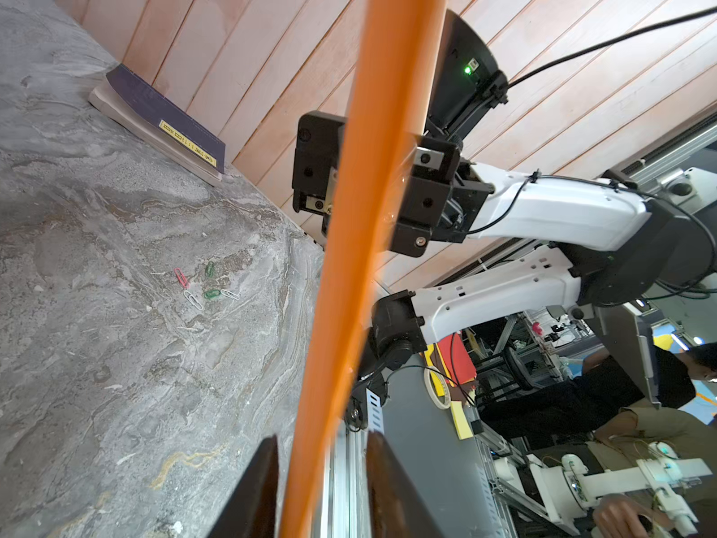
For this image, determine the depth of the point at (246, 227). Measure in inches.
Around 18.7 in.
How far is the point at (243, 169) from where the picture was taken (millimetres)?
613 mm, roughly.
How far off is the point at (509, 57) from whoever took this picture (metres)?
About 0.556 m from the camera.
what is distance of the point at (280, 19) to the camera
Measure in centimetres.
I'd say 49.1 cm.
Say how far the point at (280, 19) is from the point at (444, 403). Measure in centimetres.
Around 77.5 cm.
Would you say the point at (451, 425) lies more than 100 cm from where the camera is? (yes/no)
No.
